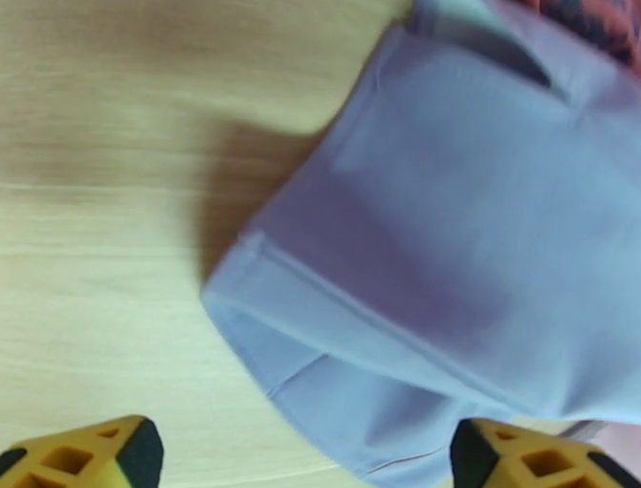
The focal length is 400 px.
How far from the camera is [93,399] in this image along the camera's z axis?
157mm

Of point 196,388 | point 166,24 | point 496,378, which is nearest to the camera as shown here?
point 166,24

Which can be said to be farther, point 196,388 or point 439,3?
point 196,388

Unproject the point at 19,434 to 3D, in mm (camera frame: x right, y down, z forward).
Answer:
(-159, 102, 146)

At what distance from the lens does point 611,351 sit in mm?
135

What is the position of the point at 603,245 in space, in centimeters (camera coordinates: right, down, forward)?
(11.7, 0.0, 13.3)

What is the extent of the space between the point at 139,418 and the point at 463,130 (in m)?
0.145

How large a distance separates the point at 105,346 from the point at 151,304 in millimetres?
31

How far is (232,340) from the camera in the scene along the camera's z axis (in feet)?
0.563

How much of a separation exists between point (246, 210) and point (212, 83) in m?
0.051

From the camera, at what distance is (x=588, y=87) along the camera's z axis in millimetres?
125

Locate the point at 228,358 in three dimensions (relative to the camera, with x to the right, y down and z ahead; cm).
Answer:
(-4.2, 5.3, 17.7)

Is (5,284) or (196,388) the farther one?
(196,388)

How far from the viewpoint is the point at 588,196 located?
0.435ft

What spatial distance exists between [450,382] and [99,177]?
0.149 metres

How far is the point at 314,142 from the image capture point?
156 mm

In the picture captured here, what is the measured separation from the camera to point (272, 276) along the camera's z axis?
0.448 ft

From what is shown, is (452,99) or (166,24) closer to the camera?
(166,24)

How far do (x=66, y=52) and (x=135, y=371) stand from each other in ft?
0.451

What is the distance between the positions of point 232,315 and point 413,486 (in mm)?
222

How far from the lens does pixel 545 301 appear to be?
140 mm

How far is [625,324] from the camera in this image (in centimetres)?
13.3

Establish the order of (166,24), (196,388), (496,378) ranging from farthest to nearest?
(196,388) → (496,378) → (166,24)
